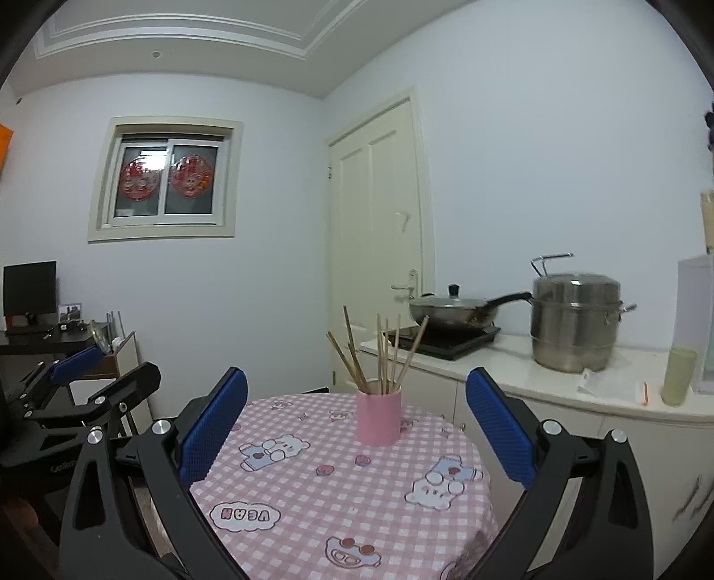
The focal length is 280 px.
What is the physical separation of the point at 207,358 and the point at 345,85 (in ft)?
7.27

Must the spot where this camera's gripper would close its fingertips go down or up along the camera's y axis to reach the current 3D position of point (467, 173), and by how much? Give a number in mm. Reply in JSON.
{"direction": "up", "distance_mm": 543}

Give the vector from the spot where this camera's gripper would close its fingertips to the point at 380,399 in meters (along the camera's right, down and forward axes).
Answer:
(0.039, 0.142, 0.300)

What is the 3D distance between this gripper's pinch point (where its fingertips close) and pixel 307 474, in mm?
345

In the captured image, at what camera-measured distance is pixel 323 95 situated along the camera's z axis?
6.290 ft

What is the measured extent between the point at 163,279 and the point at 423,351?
4.965 ft

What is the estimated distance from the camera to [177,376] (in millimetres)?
1429

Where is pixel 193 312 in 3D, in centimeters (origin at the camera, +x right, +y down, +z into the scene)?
(-101.1, 13.2, 150.2)

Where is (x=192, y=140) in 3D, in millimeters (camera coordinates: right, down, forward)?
(-1149, -1055, 1478)

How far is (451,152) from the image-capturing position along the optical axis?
1103 mm

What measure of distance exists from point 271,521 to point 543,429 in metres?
0.35

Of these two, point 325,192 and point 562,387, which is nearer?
point 562,387

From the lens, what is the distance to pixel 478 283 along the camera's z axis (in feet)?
3.48

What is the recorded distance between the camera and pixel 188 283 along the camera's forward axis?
1484 millimetres

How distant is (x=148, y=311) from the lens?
4.361 feet

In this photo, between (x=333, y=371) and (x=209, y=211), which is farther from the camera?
(x=333, y=371)

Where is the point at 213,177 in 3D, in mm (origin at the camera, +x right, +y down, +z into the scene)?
(-978, -778, 1612)

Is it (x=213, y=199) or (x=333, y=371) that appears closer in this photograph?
(x=213, y=199)

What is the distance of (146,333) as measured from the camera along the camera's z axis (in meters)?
1.32

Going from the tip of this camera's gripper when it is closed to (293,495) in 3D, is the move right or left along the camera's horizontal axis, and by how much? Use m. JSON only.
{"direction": "left", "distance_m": 0.088}

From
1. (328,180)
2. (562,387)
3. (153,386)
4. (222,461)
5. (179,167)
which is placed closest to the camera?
(153,386)

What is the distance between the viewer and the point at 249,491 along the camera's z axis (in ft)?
0.98

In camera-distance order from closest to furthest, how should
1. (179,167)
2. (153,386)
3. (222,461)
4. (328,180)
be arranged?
1. (153,386)
2. (222,461)
3. (179,167)
4. (328,180)

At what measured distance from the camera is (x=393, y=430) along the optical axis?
0.44 meters

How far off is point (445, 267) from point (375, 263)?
1.582ft

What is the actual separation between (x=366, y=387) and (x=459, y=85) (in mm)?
1361

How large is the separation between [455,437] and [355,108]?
1.97m
